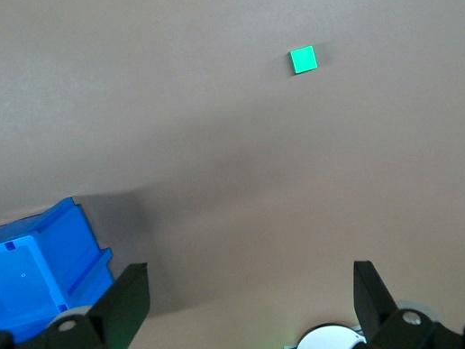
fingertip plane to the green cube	40.4 centimeters
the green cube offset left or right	6.0 centimeters right
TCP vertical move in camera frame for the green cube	up
